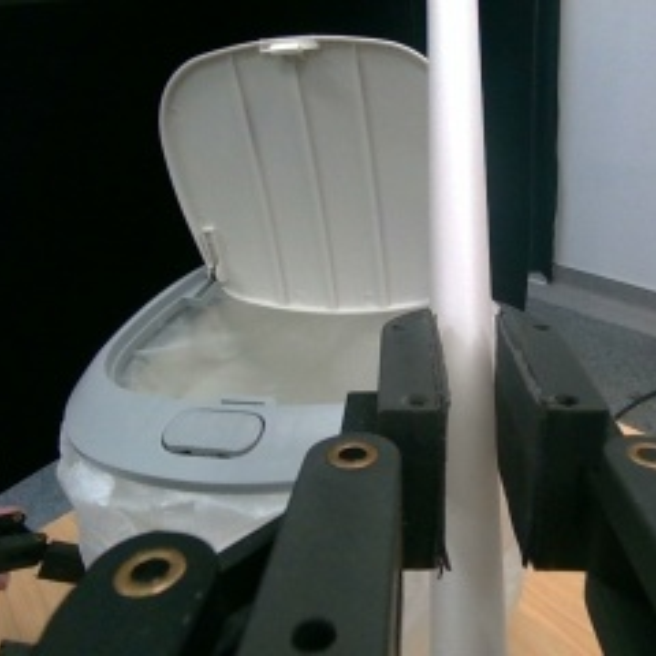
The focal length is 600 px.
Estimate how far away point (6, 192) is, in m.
1.072
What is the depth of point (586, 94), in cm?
171.9
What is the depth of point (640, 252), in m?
1.835
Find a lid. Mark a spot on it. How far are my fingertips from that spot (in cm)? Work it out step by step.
Where the fingertips would meet: at (461, 362), depth ≈ 11.2 cm
Lid: at (293, 118), depth ≈ 30.7 cm
Forward = object depth − fingertip depth = 30.7 − 11.2 = 19.5 cm
Right of the fingertips ≈ -7.1 cm
Down from the fingertips ≈ -11.4 cm
Total distance = √(forward² + right² + down²) = √(19.5² + (-7.1)² + (-11.4)²) = 23.7 cm
